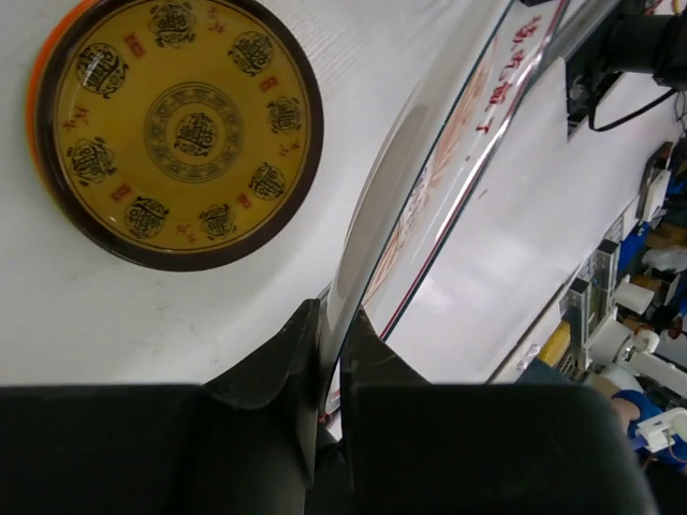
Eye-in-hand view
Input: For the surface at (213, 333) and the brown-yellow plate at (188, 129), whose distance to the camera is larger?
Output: the surface at (213, 333)
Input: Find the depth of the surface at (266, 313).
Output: 35.1 cm
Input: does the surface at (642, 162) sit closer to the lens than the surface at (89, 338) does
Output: no
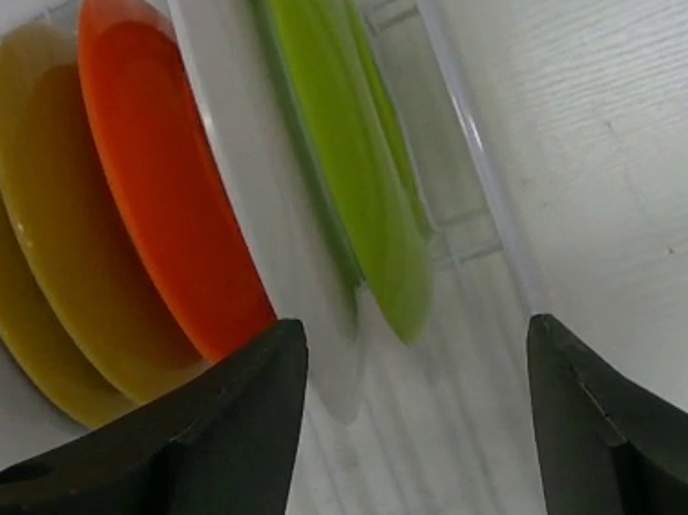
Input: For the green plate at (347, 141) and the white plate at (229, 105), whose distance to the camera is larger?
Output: the green plate
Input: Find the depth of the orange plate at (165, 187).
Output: 21.1 cm
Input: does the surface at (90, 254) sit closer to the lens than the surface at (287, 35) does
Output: no
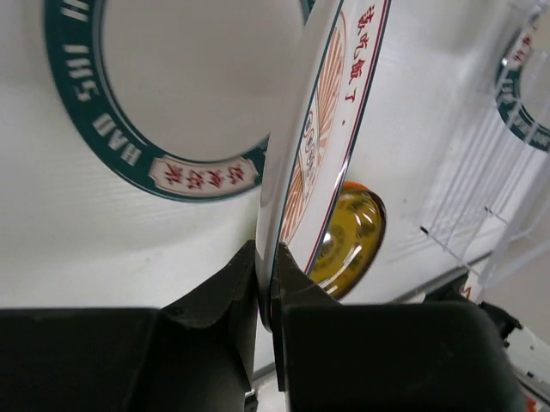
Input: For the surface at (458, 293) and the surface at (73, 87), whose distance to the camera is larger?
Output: the surface at (458, 293)
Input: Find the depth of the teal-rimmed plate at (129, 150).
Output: 18.8 cm
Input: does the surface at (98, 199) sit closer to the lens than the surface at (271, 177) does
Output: no
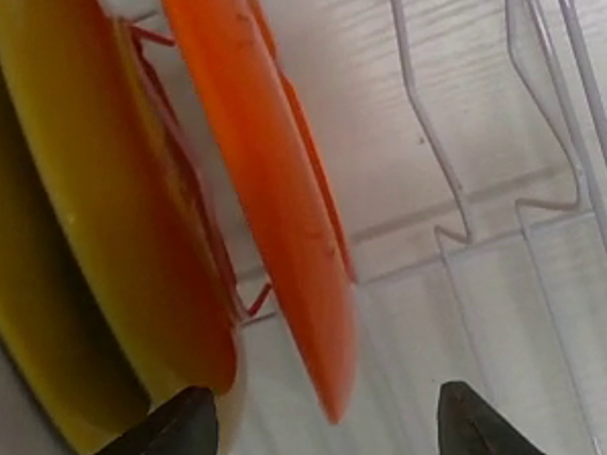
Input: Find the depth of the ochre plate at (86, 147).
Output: 16.1 cm
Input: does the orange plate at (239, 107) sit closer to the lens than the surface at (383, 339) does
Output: yes
